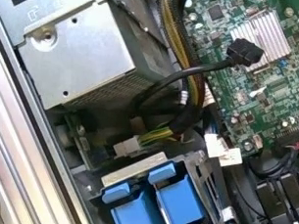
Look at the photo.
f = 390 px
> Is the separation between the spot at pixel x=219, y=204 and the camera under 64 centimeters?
yes
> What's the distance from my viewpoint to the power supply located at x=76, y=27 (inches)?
9.7 inches
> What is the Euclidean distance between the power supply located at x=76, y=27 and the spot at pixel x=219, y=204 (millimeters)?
163 millimeters
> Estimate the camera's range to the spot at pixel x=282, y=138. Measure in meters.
0.347 meters
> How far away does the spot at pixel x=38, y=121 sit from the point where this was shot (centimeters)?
24.5 centimeters
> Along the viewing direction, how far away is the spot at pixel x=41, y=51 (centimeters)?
25.1 centimeters
